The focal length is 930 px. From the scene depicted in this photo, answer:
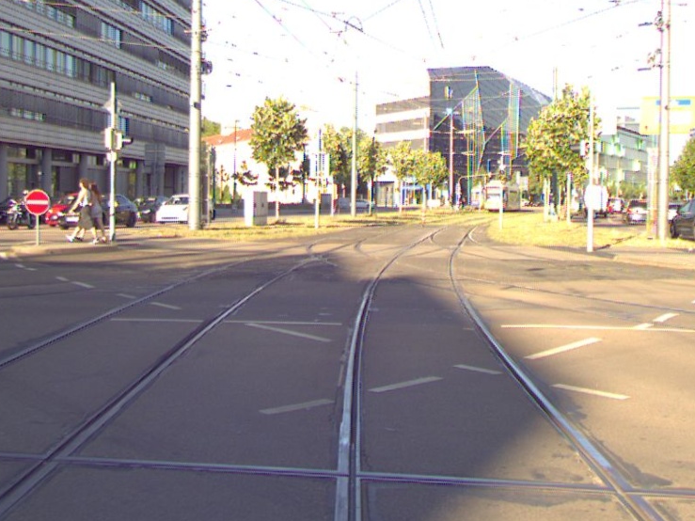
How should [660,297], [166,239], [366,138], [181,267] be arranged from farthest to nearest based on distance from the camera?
[366,138], [166,239], [181,267], [660,297]

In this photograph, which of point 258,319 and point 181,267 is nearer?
point 258,319

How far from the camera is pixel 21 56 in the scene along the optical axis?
5464 centimetres

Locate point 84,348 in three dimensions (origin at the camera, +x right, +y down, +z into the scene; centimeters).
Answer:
(-253, 81, 893)

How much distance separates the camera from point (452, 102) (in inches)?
1812

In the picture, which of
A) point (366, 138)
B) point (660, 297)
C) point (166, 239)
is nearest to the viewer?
point (660, 297)

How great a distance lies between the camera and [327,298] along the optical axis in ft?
44.1

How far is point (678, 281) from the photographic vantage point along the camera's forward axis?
1680cm

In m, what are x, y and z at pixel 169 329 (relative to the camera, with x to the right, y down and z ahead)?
(-1.96, 0.73, 10.26)

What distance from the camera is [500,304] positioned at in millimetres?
13097

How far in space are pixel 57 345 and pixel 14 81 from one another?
1939 inches

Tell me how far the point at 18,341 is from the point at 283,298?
4.77m

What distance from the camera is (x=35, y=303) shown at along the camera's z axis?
488 inches

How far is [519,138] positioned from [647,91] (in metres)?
8.97

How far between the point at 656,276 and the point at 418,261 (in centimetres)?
519

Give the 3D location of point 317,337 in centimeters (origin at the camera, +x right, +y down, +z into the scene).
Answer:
(-32, 77, 987)

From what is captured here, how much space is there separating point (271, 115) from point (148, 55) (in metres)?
37.3

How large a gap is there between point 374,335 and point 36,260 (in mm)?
12426

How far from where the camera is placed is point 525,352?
9.10 meters

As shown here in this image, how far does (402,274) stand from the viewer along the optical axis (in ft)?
58.7

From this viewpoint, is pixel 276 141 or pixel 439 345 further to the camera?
pixel 276 141

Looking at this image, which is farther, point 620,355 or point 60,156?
point 60,156

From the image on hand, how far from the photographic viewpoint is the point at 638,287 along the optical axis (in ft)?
50.9
